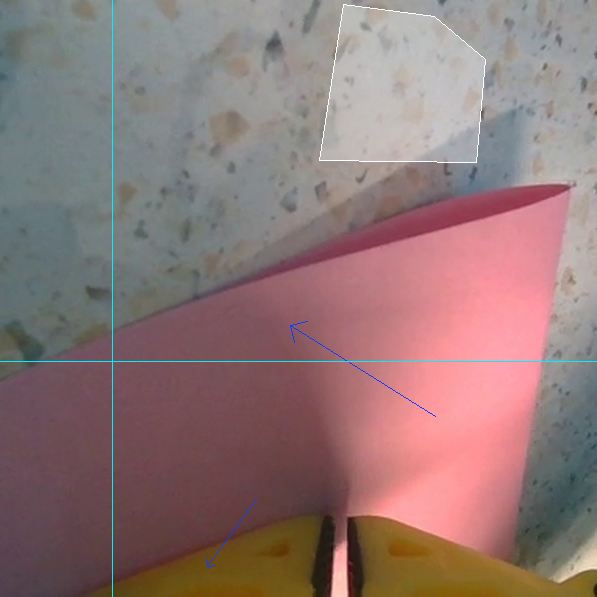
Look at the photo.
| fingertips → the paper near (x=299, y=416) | 3 centimeters. |
